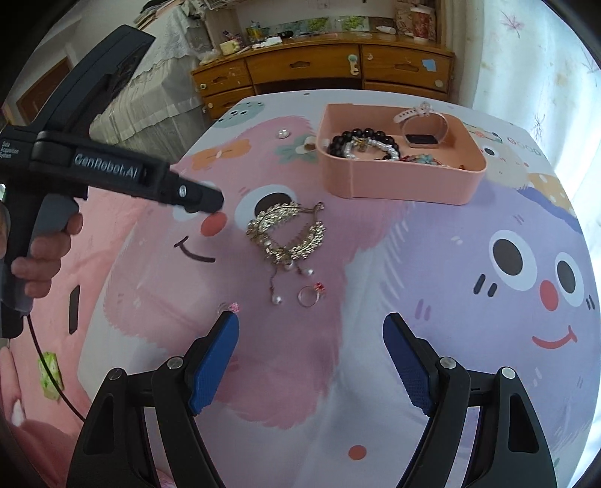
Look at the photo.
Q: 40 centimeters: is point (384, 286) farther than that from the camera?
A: no
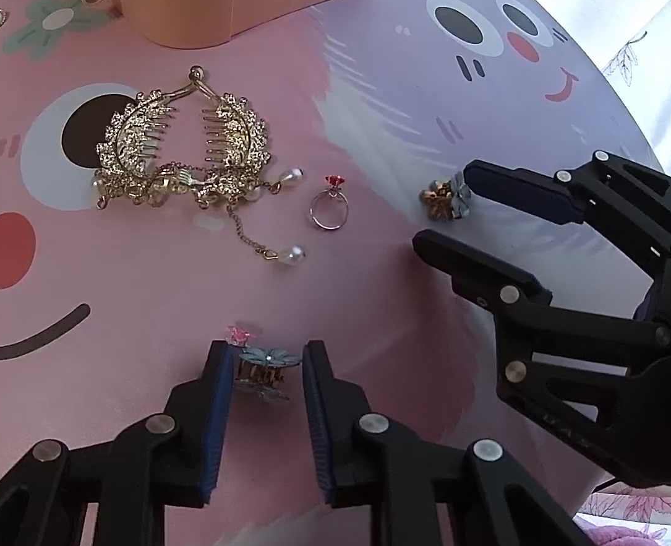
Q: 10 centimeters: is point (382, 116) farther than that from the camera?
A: yes
